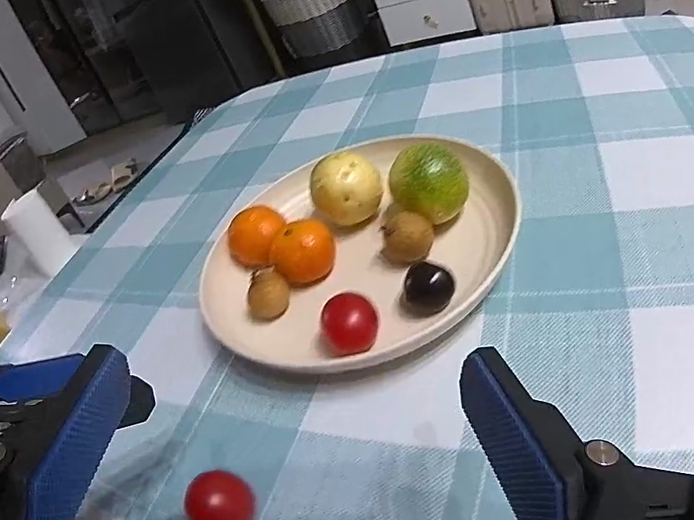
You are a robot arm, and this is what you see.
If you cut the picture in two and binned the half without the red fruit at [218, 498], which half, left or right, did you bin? Right.
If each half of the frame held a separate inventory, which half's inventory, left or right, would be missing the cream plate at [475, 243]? Left.
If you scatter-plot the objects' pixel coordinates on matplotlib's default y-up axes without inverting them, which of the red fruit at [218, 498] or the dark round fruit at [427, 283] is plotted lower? The dark round fruit.
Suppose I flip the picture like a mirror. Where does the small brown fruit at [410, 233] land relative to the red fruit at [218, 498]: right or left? Left.
